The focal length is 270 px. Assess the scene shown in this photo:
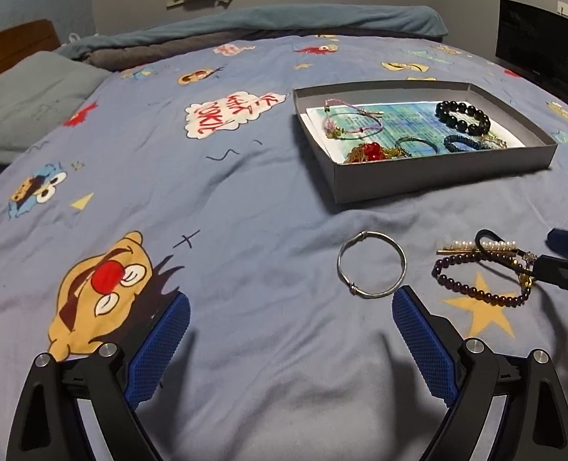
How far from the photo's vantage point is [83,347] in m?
0.120

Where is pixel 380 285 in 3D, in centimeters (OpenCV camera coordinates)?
(5.8, 3.4, 15.2)

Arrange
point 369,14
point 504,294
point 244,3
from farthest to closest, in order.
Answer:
point 244,3 → point 369,14 → point 504,294

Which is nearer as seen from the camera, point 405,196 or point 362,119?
point 405,196

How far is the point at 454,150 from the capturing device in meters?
0.230

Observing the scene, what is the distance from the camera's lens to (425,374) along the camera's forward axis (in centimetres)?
7.4

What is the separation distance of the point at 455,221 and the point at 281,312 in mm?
142

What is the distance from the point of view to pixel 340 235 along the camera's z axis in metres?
0.179

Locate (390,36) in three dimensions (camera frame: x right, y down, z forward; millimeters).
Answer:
(468, -858, 892)

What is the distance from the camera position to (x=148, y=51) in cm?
78.7

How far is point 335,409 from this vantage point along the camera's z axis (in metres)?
0.102

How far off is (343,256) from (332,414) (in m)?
0.098

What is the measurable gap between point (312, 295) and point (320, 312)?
12 mm

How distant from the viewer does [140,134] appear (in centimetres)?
32.0

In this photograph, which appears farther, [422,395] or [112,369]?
[422,395]

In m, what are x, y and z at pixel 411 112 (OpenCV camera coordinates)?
(0.168, -0.154, 0.299)

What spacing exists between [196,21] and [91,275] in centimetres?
112.1

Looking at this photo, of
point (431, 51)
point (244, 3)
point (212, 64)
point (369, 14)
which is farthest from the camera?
point (244, 3)

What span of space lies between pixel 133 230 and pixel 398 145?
0.849ft

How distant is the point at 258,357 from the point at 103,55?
1249 millimetres

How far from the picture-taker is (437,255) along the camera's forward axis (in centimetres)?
16.0

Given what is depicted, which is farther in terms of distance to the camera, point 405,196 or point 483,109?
point 483,109

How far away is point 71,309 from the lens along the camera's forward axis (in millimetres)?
138
